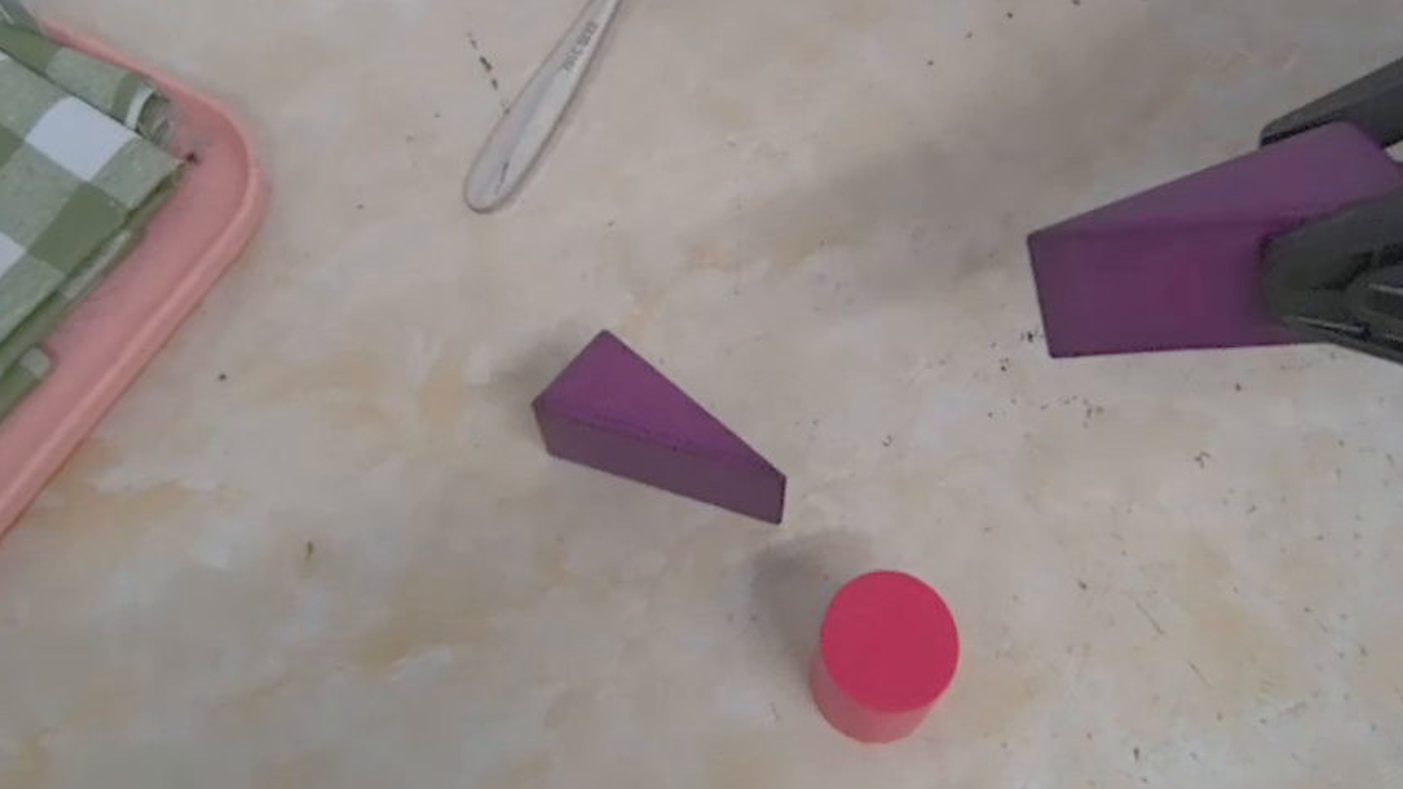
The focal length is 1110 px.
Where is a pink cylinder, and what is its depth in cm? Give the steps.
Location: (881, 655)
Opposite edges: (819, 636), (952, 681)
Apparent size = sqrt((952 - 819)**2 + (681 - 636)**2) = 140 px
Real size ~ 2.9 cm
Depth = focal length * real size / apparent size = 1110 * 2.9 / 140 = 23.0 cm
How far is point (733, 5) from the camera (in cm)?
36.0
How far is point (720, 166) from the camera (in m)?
0.33
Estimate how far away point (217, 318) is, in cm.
30.6
